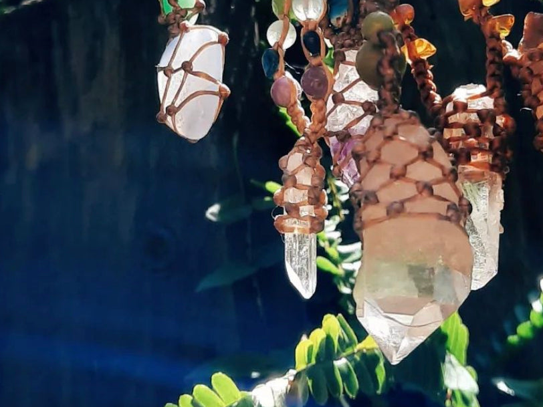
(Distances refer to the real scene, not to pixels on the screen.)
The vector from the point at (94, 115) to the point at (350, 85) has a length of 17 cm.
In this image, the depth of the clear quartz point pendant at (408, 235) is roughly 30 cm.
The white stone pendant at (192, 80) lies at roughly 35 cm from the camera.
The distance from the camera to the point at (350, 85) is 36 cm.
The actual distance between the white stone pendant at (192, 80) and the clear quartz point pendant at (408, 235) is close to 8 cm.
A straight line from the point at (267, 145) to the point at (263, 261) would be 5 cm long.
The point at (267, 145) appears at a camera distance of 53 cm.
